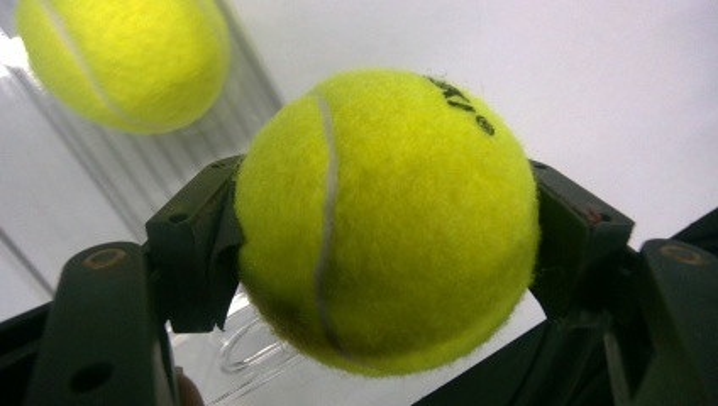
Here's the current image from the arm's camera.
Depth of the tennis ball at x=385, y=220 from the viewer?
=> 0.066 m.
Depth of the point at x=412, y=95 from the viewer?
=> 0.074 m.
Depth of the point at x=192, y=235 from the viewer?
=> 0.070 m.
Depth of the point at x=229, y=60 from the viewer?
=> 0.180 m.
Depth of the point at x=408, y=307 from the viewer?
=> 0.068 m.
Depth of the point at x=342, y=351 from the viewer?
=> 0.072 m.
